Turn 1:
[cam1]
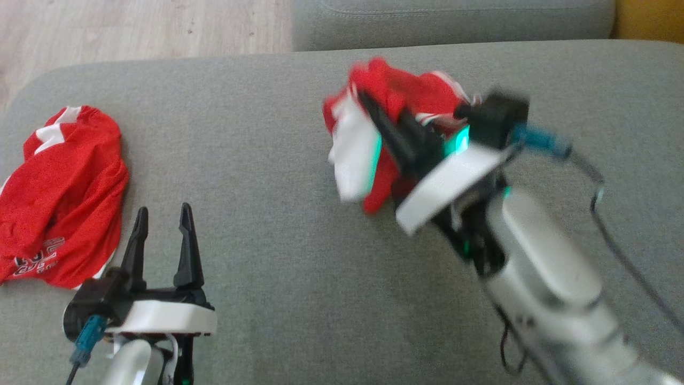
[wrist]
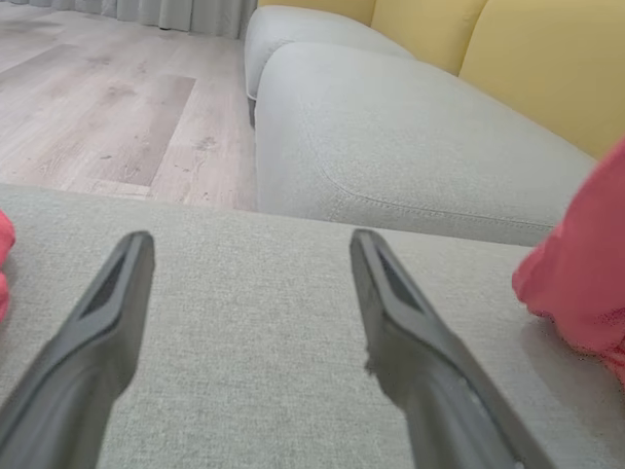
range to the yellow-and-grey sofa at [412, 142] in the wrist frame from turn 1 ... 732mm
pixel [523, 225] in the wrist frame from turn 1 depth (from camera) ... 644mm
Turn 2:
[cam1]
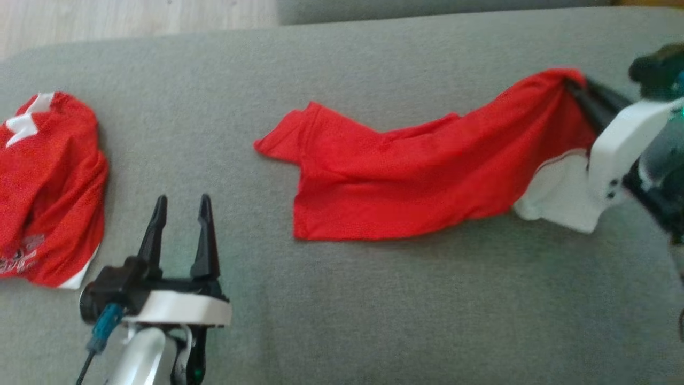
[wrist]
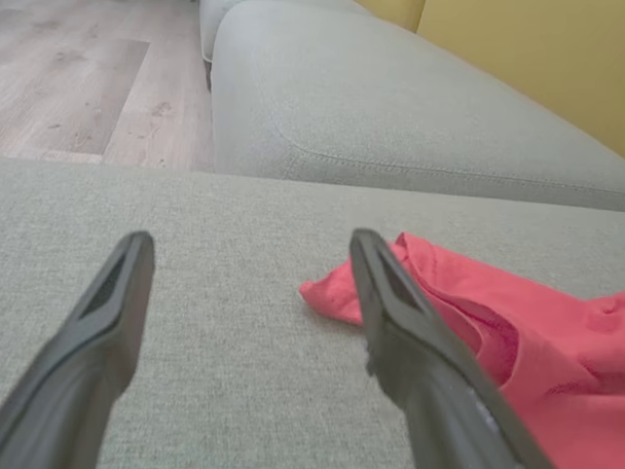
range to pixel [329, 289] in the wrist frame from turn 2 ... 247mm
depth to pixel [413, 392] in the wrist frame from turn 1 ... 82mm
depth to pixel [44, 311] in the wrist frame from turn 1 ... 253mm
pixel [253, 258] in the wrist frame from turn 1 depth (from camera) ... 345mm
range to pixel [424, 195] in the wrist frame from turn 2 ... 426mm
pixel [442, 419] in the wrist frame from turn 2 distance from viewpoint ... 73mm
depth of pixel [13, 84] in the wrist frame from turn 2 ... 1380mm
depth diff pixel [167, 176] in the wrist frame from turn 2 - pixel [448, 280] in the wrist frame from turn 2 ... 84mm
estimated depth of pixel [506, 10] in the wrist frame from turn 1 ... 1406mm
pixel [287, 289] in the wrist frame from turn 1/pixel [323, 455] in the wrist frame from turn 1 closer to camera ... Pixel [323, 455] in the wrist frame from turn 1
